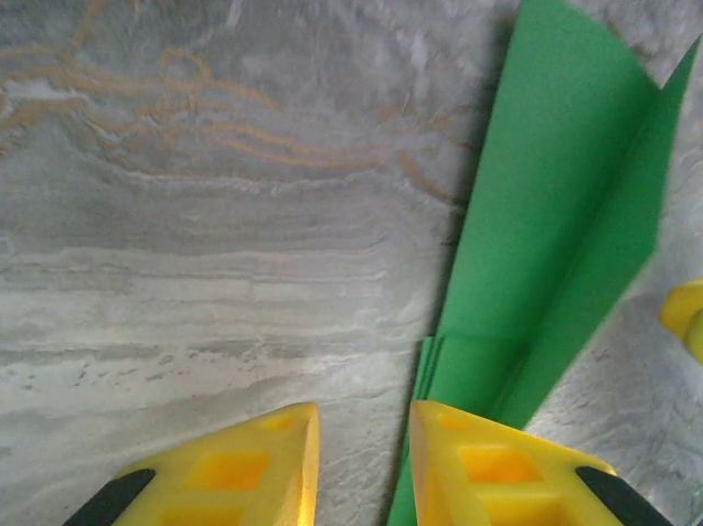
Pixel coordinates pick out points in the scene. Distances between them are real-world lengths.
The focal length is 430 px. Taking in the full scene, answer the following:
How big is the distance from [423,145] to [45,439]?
4.26 inches

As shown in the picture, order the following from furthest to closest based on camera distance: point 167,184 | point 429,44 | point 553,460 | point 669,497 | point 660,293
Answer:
point 669,497 → point 660,293 → point 429,44 → point 167,184 → point 553,460

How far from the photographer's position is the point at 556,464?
0.063 metres

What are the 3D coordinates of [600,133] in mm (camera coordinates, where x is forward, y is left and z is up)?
(137, -80, 42)

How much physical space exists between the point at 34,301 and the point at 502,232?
0.117 meters

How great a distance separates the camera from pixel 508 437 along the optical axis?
7.2 centimetres

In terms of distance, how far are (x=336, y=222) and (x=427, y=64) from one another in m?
0.050

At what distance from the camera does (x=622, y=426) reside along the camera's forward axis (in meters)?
0.203

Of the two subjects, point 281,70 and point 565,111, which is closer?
point 281,70

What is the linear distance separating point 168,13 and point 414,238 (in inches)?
3.04

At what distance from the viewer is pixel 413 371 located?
12.8 centimetres

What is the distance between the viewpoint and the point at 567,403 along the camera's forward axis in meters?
0.175

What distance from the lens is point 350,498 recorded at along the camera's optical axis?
123 millimetres

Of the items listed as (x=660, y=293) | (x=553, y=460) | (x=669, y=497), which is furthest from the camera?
(x=669, y=497)

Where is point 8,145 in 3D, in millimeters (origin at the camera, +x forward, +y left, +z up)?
(73, 58, 20)

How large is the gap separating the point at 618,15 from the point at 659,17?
2.9cm

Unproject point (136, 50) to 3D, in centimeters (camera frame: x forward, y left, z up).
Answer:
(8.1, 4.0, 4.0)

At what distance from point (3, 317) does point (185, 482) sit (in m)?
0.046

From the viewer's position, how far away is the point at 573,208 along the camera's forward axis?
0.137 m

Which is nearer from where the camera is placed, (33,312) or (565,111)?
(33,312)

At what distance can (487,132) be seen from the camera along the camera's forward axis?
0.126m

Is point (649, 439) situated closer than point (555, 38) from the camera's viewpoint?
No

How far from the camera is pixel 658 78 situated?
0.574 ft
